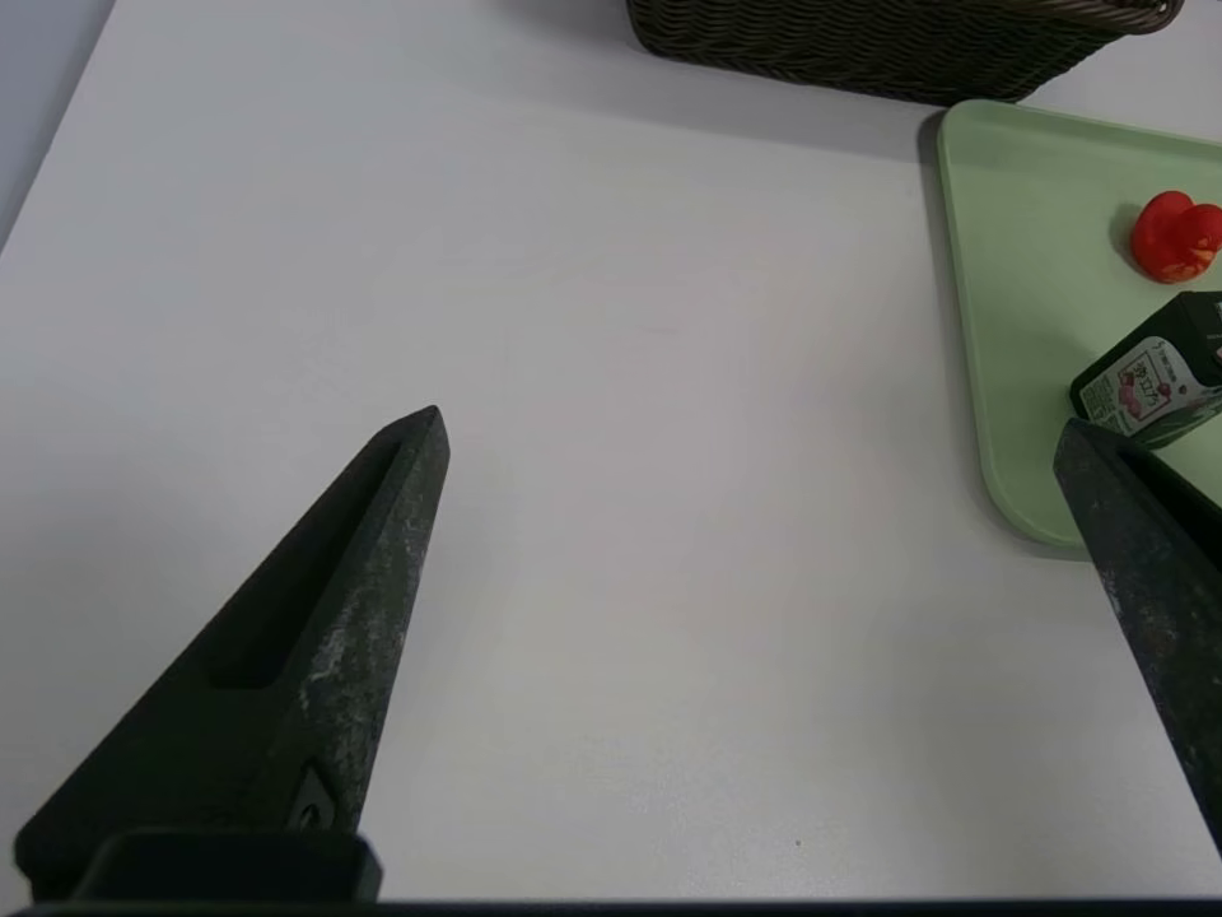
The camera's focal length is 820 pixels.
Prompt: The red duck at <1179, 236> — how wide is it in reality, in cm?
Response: 4 centimeters

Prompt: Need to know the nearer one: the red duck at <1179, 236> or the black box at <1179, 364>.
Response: The black box

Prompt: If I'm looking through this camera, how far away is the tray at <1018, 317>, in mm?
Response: 418 millimeters

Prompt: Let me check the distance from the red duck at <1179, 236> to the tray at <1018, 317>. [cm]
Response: 10 centimeters

